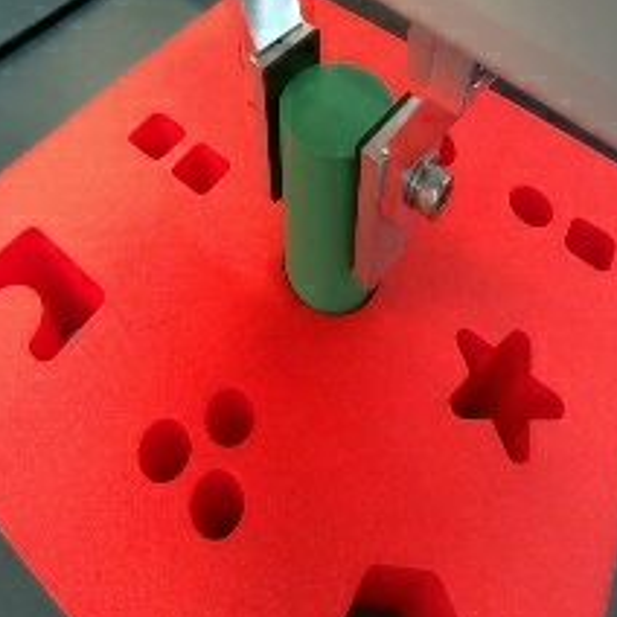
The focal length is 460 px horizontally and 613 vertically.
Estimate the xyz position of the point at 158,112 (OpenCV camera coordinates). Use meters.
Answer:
(-0.064, -0.063, 0.194)

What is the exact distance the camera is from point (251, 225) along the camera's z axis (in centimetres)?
16.9

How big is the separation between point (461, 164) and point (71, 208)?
156mm

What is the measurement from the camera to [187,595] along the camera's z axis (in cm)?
11.4

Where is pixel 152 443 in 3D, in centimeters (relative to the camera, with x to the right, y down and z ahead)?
(-4.6, 3.0, 13.5)

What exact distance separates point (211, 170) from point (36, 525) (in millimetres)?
117

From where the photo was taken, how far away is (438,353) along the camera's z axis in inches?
5.92

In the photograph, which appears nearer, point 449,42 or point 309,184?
point 449,42

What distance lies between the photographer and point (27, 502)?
12.1cm

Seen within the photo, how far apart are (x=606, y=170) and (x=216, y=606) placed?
203mm

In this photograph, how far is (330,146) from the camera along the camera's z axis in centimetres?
11.9

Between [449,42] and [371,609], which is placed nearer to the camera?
[449,42]

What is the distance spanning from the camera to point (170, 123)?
0.194 m

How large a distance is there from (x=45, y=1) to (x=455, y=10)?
300 millimetres

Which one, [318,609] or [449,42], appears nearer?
[449,42]

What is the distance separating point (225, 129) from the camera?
0.630ft

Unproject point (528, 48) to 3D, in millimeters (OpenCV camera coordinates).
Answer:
(33, -30, 68)

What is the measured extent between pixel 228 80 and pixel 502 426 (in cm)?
16.0

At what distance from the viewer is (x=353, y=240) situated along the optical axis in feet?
0.447

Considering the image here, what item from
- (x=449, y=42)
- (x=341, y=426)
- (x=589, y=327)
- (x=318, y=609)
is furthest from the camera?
(x=589, y=327)

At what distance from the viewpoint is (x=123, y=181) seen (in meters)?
0.174

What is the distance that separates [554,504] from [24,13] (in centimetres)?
33.3

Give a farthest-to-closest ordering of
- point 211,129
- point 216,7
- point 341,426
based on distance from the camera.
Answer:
point 216,7 > point 211,129 > point 341,426
